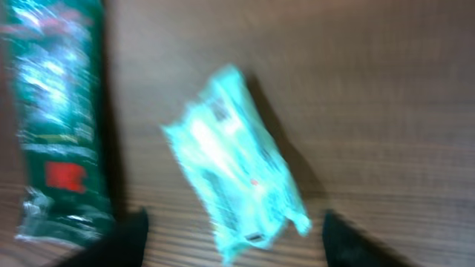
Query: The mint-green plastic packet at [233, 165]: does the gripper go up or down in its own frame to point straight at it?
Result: Shift down.
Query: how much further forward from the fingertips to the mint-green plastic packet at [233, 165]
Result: 7.2 cm in the pointing direction.
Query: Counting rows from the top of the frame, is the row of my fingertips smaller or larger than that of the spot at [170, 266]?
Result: The row number is smaller for the fingertips.
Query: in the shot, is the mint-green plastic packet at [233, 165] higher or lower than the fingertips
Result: In the shot, the mint-green plastic packet at [233, 165] appears higher than the fingertips.
